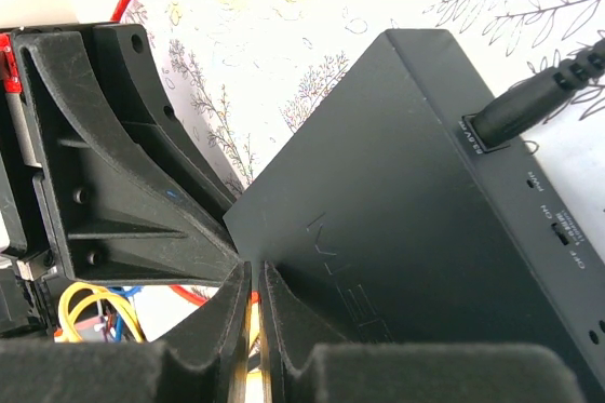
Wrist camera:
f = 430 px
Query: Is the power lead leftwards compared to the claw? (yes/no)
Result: No
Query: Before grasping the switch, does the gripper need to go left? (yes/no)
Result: No
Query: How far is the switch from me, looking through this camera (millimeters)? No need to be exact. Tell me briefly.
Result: I'd say 101 millimetres.
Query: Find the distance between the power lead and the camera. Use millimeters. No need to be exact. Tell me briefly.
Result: Roughly 81 millimetres.
